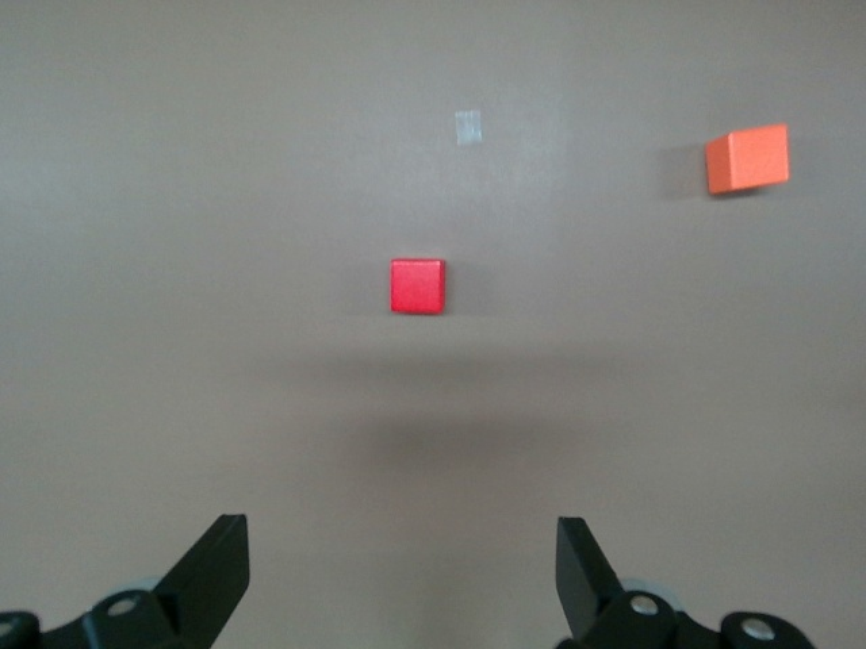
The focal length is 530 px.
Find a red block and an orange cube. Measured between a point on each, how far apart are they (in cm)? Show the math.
Red block: pixel (417, 287), depth ≈ 49.6 cm
Orange cube: pixel (747, 161), depth ≈ 46.3 cm
Difference in the image plane ≈ 31.5 cm
Depth difference = 49.6 − 46.3 = 3.3 cm
Total distance = √(difference in the image plane² + depth difference²) = √(31.5² + 3.3²) = 31.7 cm
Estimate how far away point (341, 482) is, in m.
0.583
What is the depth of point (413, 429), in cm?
56.9
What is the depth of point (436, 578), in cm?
59.6
